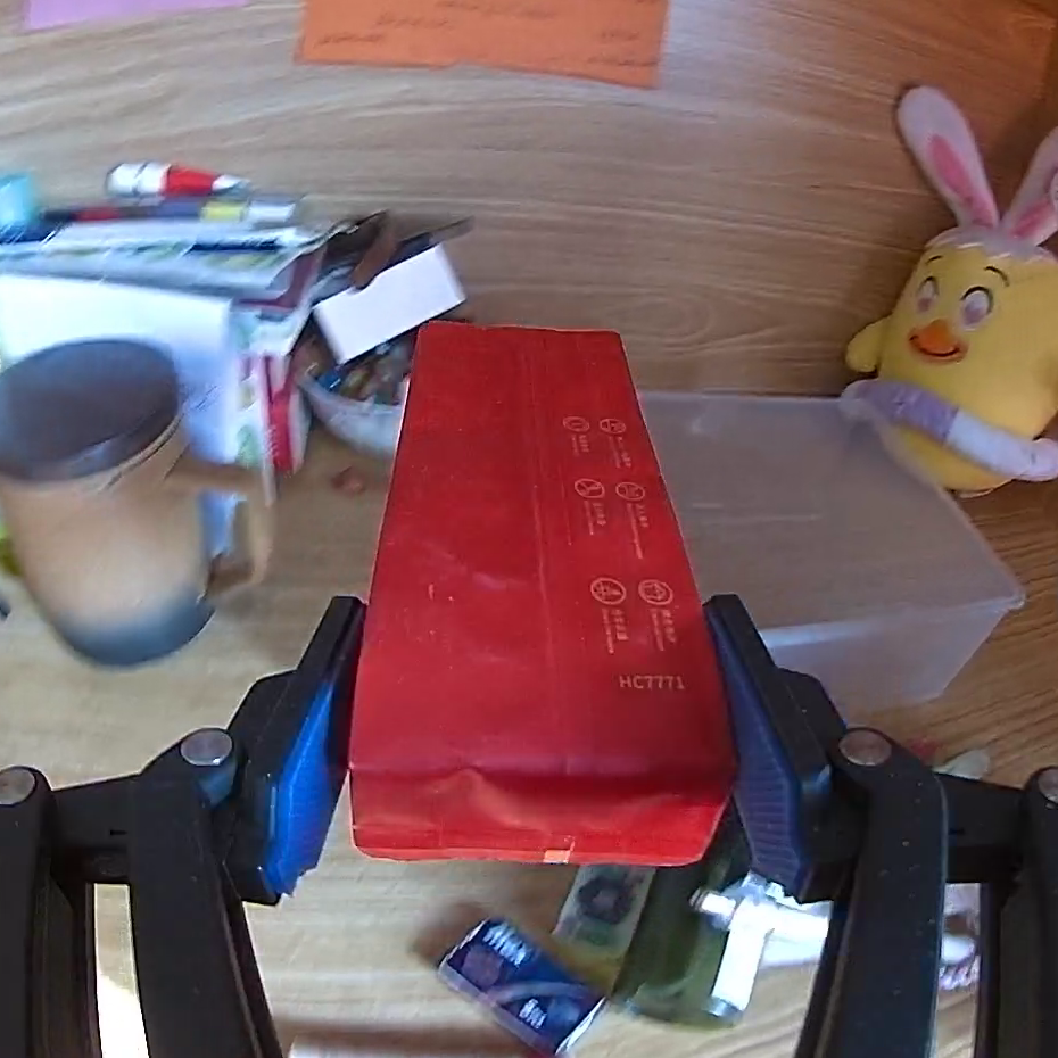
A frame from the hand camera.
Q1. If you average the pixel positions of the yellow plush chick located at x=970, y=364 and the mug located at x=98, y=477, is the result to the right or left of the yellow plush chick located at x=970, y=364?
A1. left

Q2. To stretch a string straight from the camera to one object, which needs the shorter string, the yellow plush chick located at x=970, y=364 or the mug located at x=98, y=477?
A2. the mug

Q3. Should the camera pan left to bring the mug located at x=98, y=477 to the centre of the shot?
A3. yes

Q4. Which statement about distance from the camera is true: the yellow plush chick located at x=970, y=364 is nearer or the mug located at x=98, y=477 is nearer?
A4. the mug is nearer

